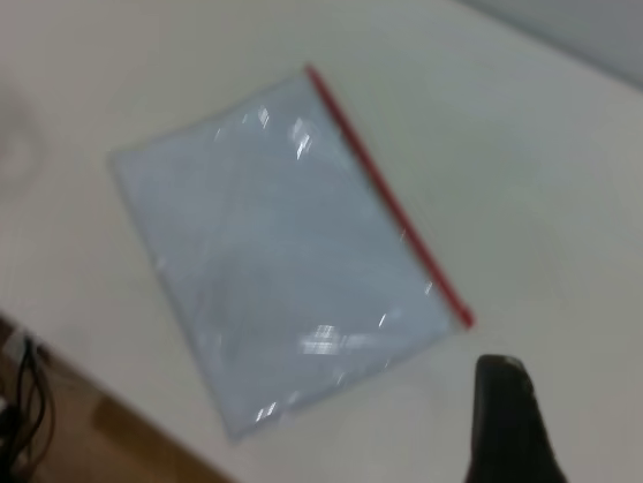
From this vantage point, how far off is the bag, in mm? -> 658 millimeters
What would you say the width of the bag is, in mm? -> 230 millimeters
